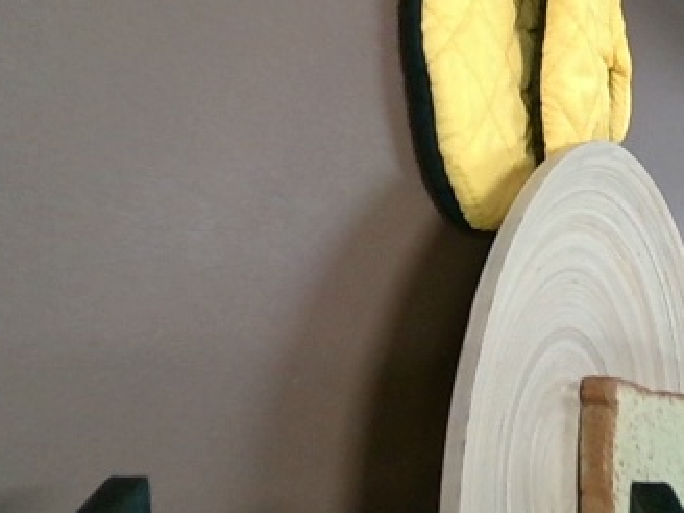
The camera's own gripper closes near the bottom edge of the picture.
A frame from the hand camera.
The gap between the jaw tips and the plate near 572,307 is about 20.8cm.
